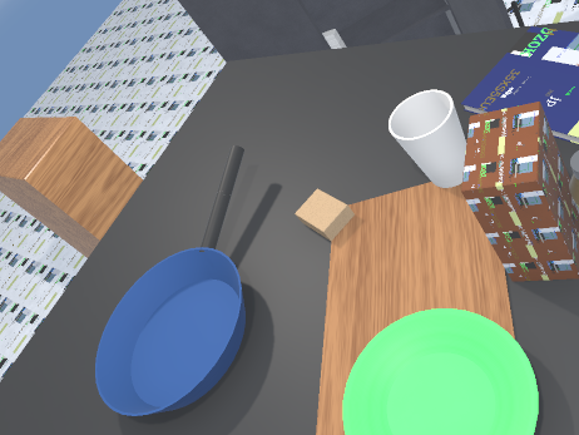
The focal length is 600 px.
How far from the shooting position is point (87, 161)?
2.110 m

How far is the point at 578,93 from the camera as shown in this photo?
0.697 meters

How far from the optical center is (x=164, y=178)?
43.41 inches

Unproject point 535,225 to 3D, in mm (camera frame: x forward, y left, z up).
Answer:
(532, -213, -6)

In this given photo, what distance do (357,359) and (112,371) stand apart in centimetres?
36.6

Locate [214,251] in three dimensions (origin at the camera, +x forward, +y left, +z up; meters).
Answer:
(0.821, 0.102, -0.046)

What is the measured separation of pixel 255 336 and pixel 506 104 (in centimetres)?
42.2

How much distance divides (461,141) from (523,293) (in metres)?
0.185

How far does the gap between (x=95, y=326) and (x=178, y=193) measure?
0.262 metres

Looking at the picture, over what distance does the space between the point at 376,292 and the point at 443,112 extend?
8.81 inches

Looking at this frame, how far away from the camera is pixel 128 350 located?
84.7cm

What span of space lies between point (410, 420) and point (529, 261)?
187mm

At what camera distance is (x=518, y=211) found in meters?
0.523

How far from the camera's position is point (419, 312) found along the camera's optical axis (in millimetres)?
623

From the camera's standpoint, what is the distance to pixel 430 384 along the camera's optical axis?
59.0cm

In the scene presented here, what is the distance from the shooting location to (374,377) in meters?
0.616

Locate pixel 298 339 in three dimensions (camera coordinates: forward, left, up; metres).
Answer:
(0.714, -0.010, -0.142)

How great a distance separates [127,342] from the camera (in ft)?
2.793
